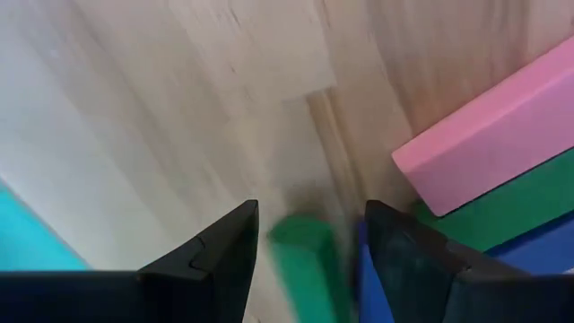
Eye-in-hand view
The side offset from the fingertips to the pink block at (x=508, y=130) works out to 5.8 cm right.
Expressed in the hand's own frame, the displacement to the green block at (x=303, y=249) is 0.4 cm left, 1.6 cm down and 0.0 cm back.
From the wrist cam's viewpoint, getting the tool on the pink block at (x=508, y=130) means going up.
